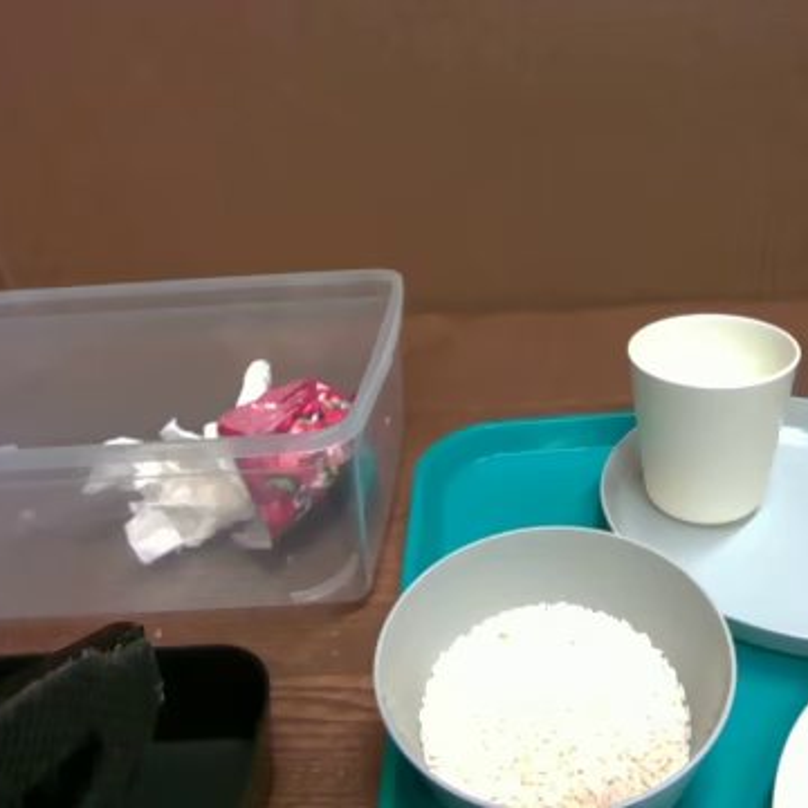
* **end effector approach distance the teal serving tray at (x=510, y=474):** 28.1 cm
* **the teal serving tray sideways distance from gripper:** right: 0.3 cm
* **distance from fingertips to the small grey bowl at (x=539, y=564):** 20.8 cm
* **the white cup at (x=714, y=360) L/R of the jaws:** right
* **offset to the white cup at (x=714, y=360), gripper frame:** right: 10.4 cm; down: 6.6 cm; forward: 26.2 cm
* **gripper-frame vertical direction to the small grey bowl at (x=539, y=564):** down
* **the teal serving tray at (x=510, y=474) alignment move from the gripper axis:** right: 0.3 cm; down: 14.3 cm
